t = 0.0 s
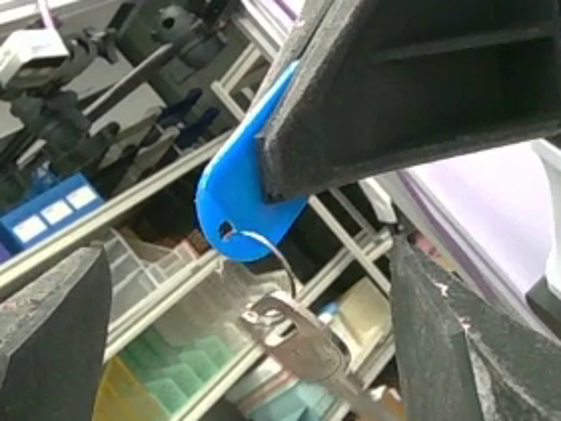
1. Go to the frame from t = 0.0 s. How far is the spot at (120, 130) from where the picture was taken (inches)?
112.9
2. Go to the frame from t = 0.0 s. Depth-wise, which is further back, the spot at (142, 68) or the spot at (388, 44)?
spot at (142, 68)
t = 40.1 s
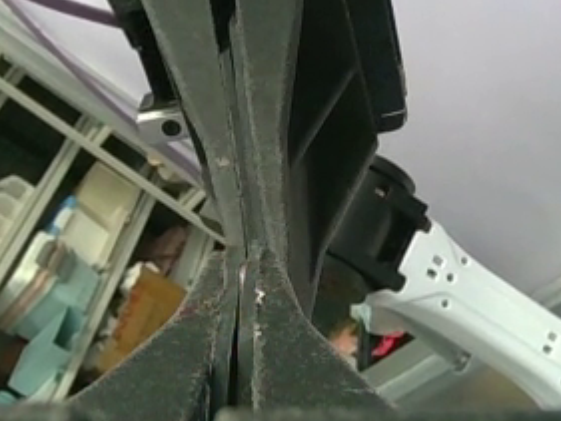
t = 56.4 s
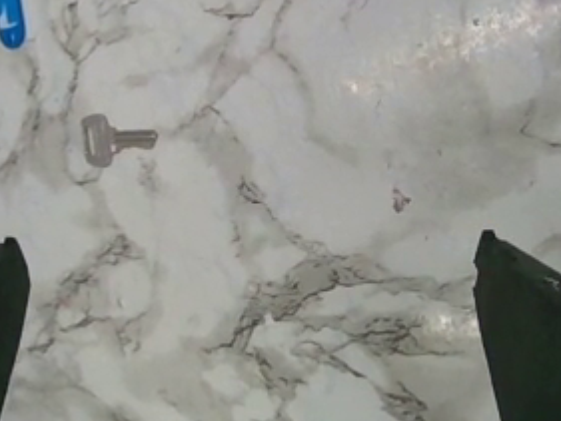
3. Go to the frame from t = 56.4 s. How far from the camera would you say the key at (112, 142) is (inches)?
14.3
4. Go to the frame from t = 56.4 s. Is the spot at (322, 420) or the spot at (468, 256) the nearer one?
spot at (468, 256)
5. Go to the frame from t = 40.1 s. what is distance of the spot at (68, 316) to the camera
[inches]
92.4
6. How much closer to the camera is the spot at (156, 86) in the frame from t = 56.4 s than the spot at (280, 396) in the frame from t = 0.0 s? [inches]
83.9
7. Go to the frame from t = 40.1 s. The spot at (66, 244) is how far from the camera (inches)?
98.6
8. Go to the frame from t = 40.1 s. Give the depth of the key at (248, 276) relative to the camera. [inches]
5.0
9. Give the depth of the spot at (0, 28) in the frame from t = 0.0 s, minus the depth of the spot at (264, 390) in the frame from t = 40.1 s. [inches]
22.9
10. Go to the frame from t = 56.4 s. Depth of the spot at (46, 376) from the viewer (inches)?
17.5
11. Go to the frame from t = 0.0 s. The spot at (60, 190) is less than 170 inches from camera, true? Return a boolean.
true
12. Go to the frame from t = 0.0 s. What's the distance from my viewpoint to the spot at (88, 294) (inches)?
5.2
